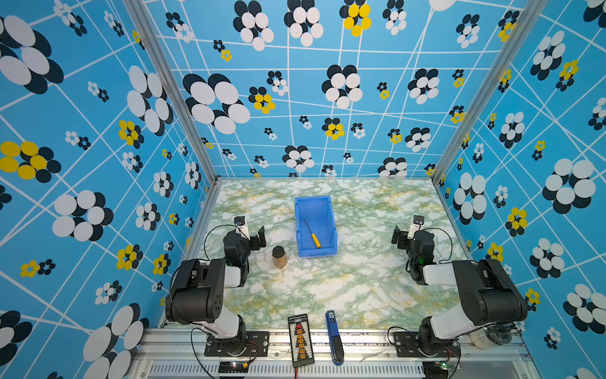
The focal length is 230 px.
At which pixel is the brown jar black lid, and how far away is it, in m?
(279, 255), 0.847 m
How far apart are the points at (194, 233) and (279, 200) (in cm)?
41.8
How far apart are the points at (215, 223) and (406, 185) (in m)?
0.951
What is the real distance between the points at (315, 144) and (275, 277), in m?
0.629
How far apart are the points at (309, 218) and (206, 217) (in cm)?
48.8
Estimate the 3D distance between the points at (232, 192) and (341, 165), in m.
0.577
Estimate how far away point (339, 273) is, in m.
0.904
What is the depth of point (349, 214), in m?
1.085
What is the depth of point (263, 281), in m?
0.885
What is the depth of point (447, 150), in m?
1.111
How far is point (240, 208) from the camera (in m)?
1.107
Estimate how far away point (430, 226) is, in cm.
104.0
